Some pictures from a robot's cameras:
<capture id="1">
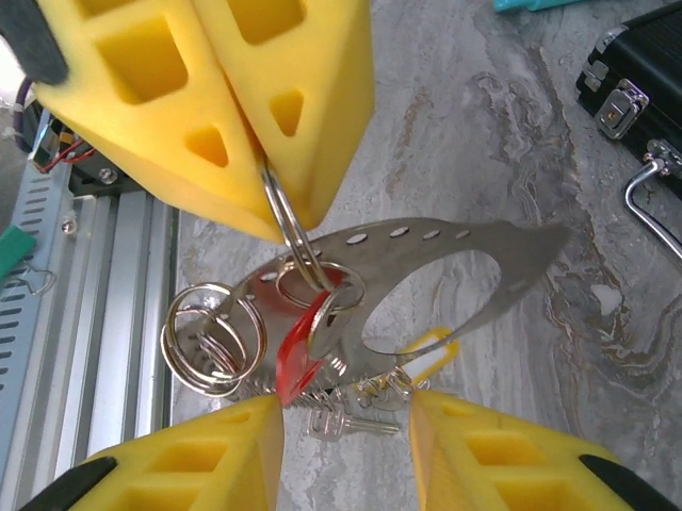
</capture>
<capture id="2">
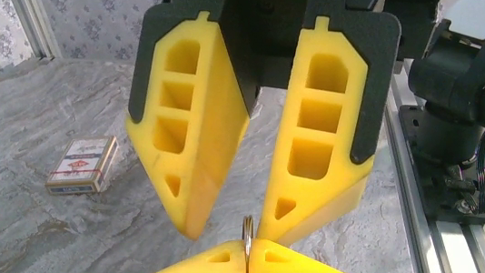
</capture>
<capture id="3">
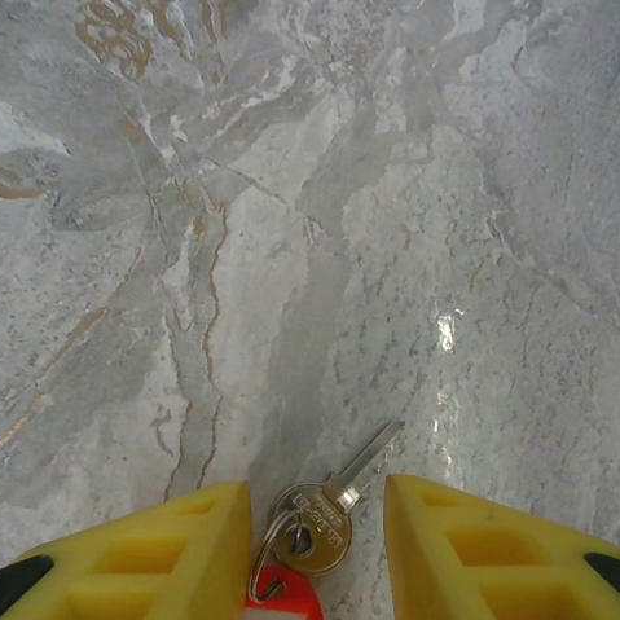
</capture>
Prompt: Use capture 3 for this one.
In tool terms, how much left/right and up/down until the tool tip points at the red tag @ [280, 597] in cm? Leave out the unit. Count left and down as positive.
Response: (+0.8, +2.1)

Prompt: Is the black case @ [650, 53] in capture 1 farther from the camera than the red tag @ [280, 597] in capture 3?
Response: yes

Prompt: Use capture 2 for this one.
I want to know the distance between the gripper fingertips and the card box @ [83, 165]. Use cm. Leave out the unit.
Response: 38.0

